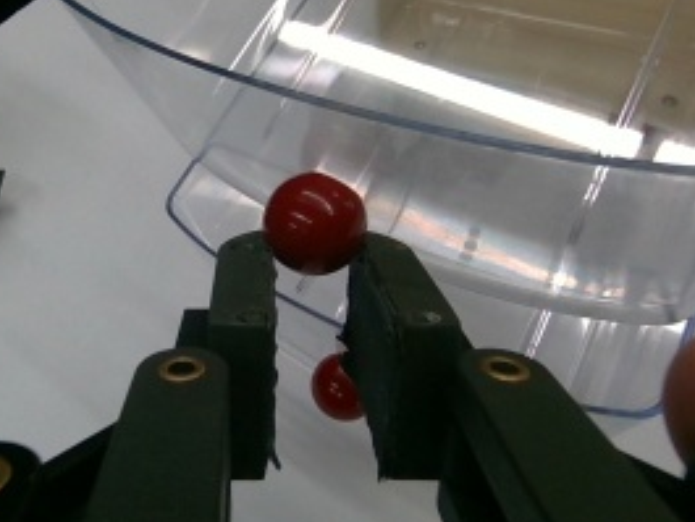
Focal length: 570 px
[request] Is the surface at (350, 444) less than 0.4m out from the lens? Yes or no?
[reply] yes
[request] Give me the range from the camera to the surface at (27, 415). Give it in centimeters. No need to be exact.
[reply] The depth is 18cm.
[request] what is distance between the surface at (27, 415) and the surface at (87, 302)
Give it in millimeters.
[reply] Roughly 44mm in a straight line.
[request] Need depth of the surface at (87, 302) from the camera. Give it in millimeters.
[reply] Estimated at 202mm.
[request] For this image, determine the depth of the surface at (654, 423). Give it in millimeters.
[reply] The depth is 174mm.
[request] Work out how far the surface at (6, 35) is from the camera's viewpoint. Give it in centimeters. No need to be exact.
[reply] Approximately 31cm.
